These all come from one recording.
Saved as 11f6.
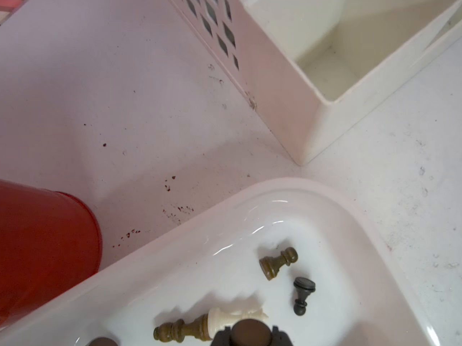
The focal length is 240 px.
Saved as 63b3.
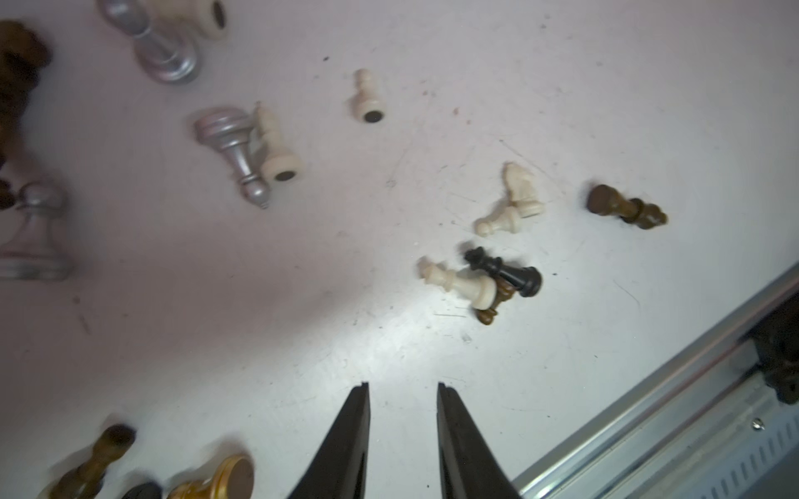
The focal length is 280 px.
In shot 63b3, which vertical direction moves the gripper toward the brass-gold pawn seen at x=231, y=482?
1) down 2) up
1) down
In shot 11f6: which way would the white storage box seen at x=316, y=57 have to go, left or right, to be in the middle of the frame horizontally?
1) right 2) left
2) left
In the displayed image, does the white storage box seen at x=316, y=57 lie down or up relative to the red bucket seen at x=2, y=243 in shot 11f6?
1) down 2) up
2) up
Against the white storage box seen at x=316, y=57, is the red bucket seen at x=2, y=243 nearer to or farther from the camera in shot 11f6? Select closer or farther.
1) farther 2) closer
2) closer
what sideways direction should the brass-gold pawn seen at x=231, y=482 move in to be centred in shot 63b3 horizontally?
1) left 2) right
2) right
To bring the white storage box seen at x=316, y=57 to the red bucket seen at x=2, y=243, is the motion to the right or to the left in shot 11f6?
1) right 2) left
2) left
